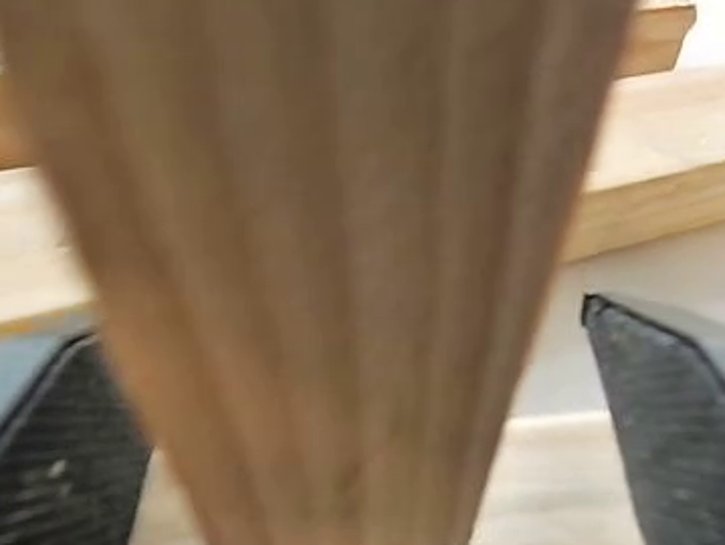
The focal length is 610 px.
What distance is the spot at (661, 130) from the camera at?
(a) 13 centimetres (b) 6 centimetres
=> (a)
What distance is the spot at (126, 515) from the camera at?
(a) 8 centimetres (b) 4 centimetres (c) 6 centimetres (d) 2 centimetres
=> (a)
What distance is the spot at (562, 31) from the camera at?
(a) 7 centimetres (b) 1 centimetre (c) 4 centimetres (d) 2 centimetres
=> (c)
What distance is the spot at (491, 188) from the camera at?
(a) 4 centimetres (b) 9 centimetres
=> (a)
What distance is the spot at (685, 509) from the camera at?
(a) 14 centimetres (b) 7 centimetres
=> (b)
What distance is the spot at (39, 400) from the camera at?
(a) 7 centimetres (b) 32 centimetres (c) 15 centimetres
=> (a)
